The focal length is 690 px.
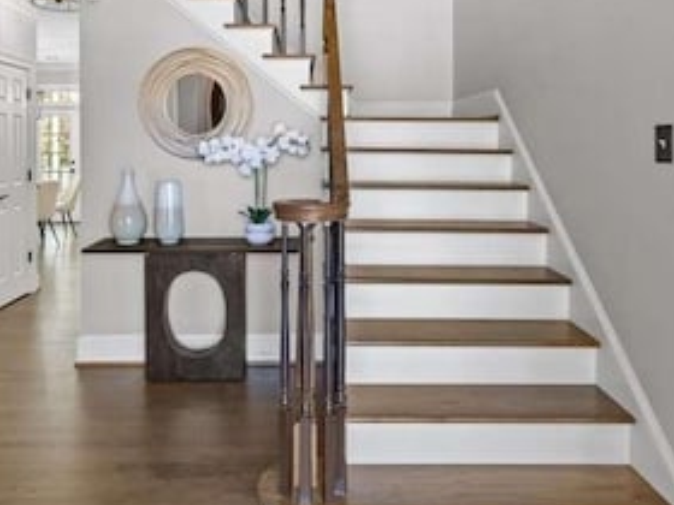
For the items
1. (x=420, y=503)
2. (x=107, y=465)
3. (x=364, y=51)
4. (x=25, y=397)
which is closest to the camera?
(x=420, y=503)

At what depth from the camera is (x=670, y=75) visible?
2.17 m

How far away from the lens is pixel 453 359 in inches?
111

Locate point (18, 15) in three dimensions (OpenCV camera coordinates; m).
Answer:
(-2.83, -2.10, 5.71)

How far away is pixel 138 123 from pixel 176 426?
6.27 ft

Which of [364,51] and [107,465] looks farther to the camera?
[364,51]

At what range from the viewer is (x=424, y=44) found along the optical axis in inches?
209

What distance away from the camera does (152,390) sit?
157 inches

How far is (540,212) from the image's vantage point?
346 cm

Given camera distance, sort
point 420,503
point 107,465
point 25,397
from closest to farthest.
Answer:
point 420,503
point 107,465
point 25,397

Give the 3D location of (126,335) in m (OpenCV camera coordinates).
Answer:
(-1.36, 0.51, 4.48)

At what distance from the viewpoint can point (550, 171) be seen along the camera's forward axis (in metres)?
3.33

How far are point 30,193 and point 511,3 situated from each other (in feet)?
15.1

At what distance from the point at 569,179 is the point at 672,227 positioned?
35.4 inches

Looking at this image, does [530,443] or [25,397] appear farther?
[25,397]

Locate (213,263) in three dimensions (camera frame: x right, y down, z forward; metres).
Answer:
(-0.75, 0.04, 4.13)

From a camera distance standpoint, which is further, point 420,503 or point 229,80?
point 229,80

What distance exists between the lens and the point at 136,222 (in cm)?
410

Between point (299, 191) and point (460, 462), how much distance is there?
87.7 inches

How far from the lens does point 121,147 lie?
430 cm

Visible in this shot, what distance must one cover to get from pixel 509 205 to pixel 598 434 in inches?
54.6

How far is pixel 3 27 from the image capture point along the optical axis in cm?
549

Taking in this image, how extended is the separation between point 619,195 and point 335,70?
4.64 ft
